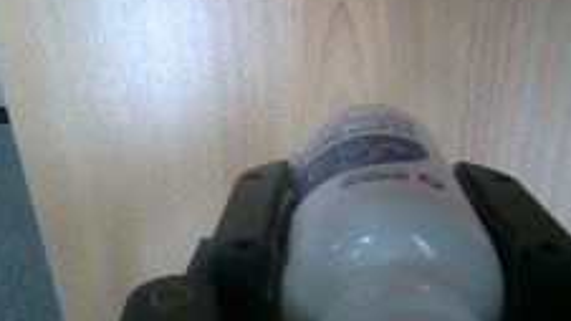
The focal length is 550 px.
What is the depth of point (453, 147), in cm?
20.7
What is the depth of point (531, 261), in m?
0.075
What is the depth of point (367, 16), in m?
0.189
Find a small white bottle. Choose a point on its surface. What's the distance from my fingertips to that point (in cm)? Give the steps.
Where the fingertips would meet: at (360, 216), depth ≈ 11.2 cm
Small white bottle: at (390, 286), depth ≈ 6.8 cm
Forward = object depth − fingertip depth = 6.8 − 11.2 = -4.4 cm
Right of the fingertips ≈ 0.0 cm
Down from the fingertips ≈ 0.6 cm
Straight-line distance = √(forward² + right² + down²) = √((-4.4)² + 0.0² + 0.6²) = 4.4 cm
